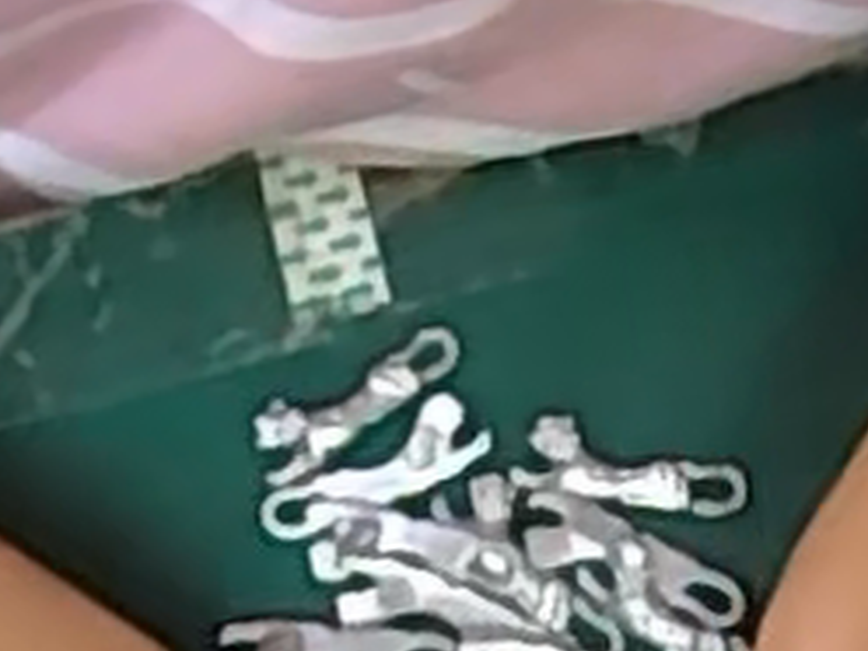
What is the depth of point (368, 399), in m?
0.294
